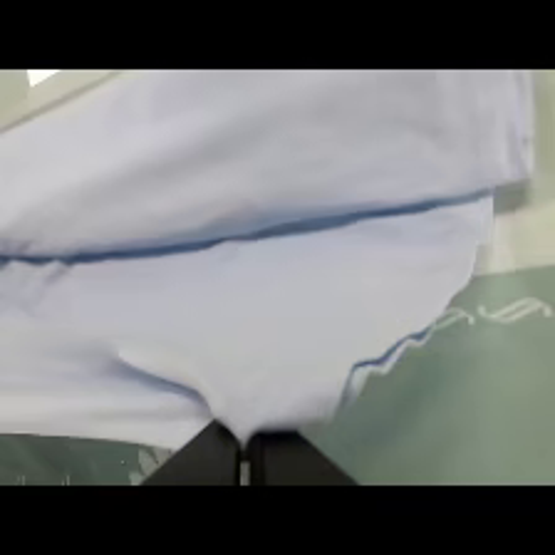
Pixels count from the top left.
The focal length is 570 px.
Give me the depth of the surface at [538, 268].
around 276 mm
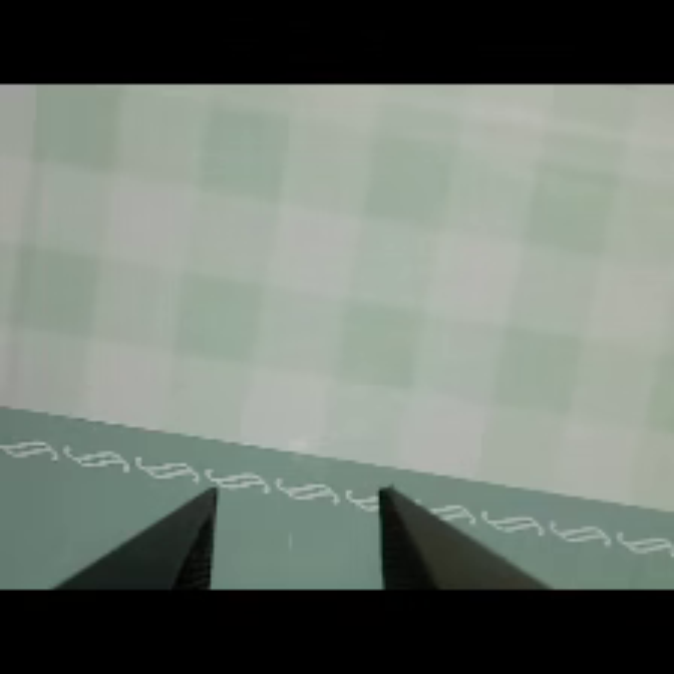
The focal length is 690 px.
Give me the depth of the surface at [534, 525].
around 352 mm
